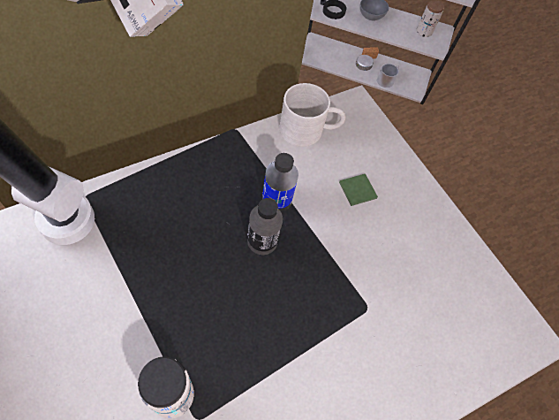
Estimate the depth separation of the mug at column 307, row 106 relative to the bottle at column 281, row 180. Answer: about 17.5 cm
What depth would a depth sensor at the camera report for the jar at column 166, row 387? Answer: about 55.6 cm
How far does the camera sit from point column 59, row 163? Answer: about 111.0 cm
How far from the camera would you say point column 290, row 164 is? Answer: about 73.7 cm
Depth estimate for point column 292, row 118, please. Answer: about 85.0 cm
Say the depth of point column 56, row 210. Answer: about 66.7 cm
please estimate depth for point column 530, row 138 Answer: about 224.3 cm
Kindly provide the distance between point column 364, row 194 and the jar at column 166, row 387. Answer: about 49.0 cm
